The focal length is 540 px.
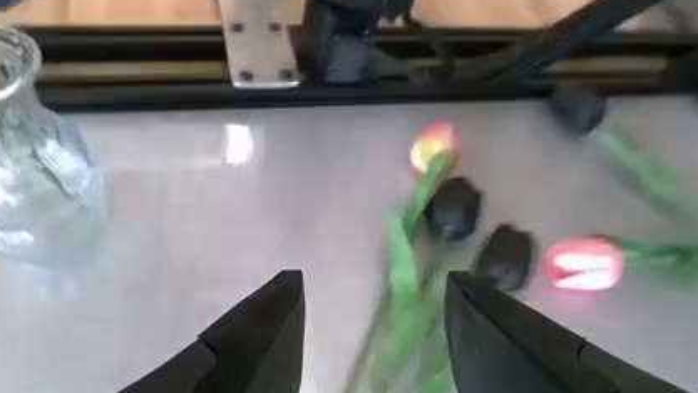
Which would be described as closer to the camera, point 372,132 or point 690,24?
point 372,132

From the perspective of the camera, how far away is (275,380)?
74 mm

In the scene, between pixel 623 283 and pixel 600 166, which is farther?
pixel 600 166

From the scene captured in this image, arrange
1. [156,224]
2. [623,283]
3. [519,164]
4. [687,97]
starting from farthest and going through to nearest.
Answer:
[687,97] > [519,164] > [623,283] > [156,224]

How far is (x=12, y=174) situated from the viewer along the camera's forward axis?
0.861 feet

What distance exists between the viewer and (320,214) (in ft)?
1.208

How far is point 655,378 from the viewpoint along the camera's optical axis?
6.5cm

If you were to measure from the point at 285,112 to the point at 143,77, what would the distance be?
106 mm

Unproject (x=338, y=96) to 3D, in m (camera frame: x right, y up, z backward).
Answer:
(-0.008, 0.078, -0.421)

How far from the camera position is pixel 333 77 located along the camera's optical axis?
410 mm

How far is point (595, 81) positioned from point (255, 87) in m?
0.303

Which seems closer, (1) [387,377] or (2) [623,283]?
(1) [387,377]

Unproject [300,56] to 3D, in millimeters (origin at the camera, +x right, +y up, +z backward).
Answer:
(-38, 108, -418)

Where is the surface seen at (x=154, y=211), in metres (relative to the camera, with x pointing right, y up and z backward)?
(-0.125, -0.010, -0.344)

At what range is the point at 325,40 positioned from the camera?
389 mm

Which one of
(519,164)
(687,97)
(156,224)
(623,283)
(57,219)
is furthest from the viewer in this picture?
(687,97)

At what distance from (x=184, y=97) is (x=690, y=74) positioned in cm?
45.9

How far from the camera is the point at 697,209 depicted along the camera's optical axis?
441 mm

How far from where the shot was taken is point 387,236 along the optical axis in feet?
1.206

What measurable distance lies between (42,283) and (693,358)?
16.20 inches

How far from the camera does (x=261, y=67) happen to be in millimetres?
406

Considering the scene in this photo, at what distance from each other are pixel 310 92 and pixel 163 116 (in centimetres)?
11.0

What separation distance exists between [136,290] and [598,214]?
1.093 feet
